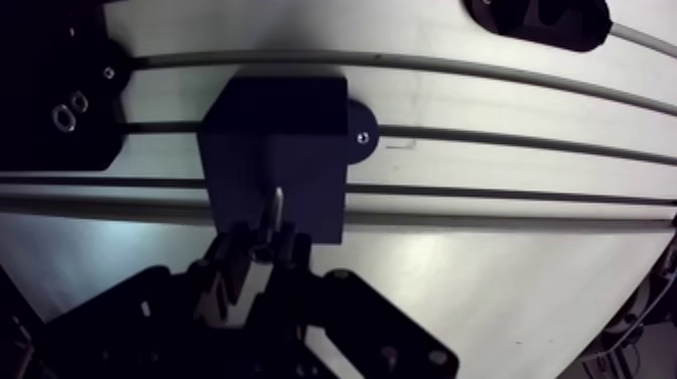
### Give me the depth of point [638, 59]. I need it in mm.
Around 209 mm.

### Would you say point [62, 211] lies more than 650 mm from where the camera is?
No

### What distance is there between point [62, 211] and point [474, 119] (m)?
My estimate is 0.358 m.

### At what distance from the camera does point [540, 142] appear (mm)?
Somewhere near 265 mm.

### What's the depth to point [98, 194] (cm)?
It's 29.4 cm away.

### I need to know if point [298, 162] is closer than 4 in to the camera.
No

